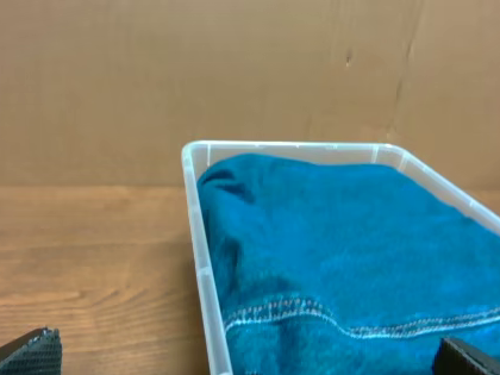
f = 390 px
the denim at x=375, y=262 lateral offset relative to the gripper: Right: 0.099m
end effector to the denim axial: 0.177m
